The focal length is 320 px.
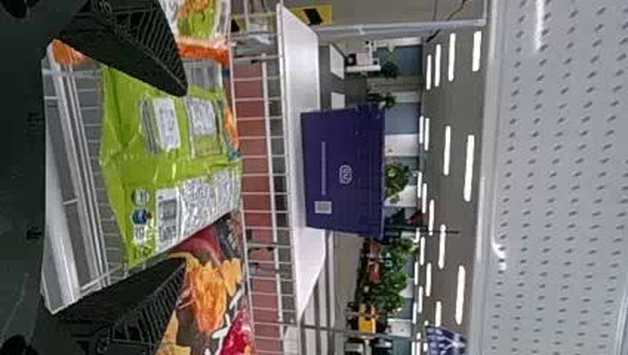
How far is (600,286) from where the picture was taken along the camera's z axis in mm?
395

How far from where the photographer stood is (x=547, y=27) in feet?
1.144

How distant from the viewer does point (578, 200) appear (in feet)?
1.245

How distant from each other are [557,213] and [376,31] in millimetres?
1422

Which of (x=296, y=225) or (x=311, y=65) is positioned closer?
(x=296, y=225)

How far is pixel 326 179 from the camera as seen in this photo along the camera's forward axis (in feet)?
4.329

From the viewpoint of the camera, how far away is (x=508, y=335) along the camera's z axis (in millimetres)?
428

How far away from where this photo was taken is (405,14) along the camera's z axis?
1904 millimetres

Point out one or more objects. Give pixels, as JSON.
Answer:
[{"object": "green snack bag", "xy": [166, 163]}]

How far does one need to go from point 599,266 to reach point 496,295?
0.122m

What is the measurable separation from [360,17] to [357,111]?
1.068 meters

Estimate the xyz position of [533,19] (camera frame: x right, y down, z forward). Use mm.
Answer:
(242, -172, 349)

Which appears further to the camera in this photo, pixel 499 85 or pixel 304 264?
pixel 304 264

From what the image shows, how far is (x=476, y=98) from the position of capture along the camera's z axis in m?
5.835

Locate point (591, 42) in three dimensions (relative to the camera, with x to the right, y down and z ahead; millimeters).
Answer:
(300, -145, 344)

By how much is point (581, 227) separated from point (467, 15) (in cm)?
181.6

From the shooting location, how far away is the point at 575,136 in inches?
14.40

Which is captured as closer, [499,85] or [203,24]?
[203,24]
